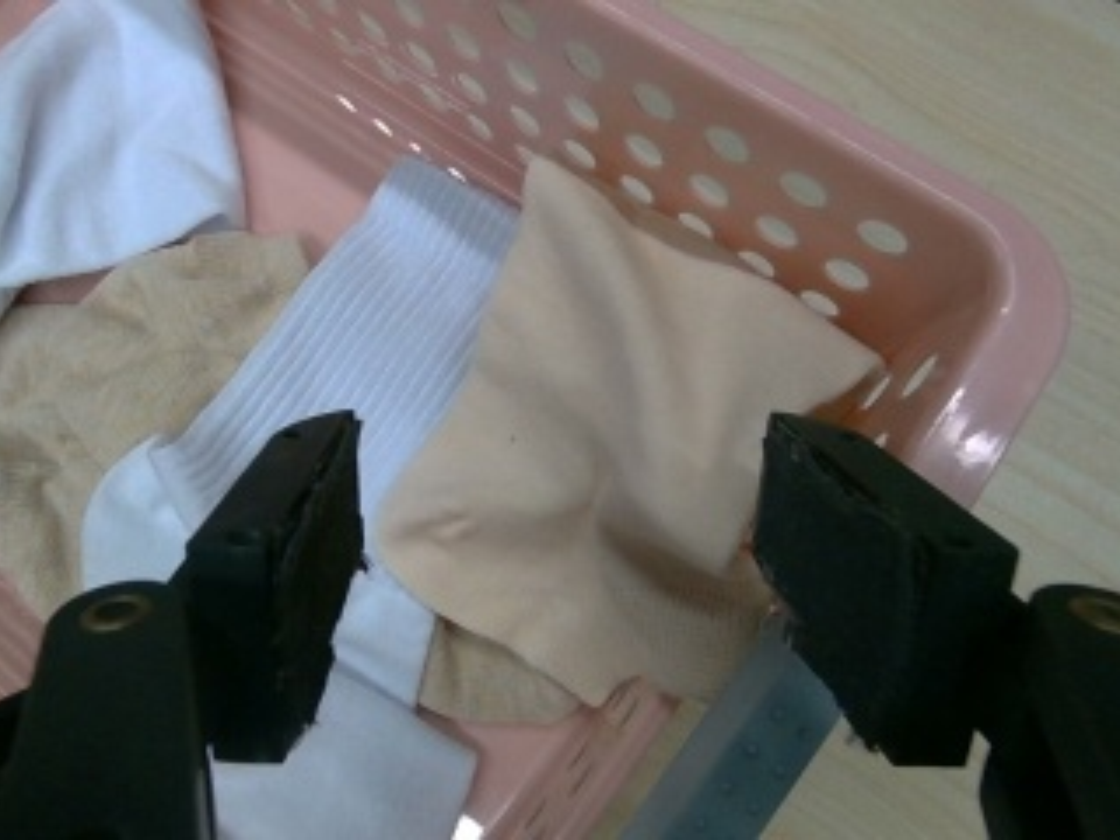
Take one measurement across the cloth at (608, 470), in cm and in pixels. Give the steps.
Physical span ~ 9.4 cm
Opposite edges: (522, 656), (707, 260)
Apparent span = sqrt((707 - 522)**2 + (656 - 260)**2) = 437 px
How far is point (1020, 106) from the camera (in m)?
0.195
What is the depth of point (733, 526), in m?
0.097
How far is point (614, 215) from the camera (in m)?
0.147
